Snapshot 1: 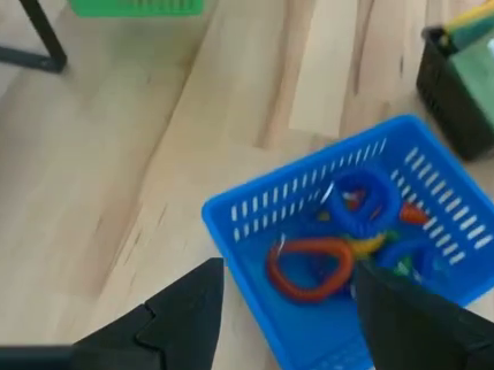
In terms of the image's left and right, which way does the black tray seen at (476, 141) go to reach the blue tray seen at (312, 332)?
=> left
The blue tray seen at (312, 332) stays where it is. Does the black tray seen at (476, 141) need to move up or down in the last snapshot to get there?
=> down
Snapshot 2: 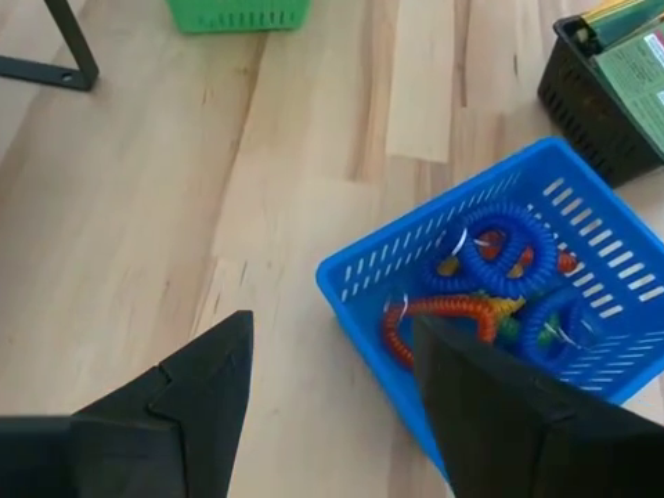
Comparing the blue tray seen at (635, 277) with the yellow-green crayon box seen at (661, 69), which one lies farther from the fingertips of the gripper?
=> yellow-green crayon box
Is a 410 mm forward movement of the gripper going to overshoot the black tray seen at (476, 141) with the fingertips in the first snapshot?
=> Yes.
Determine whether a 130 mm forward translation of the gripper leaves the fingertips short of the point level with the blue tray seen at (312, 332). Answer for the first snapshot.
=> No.
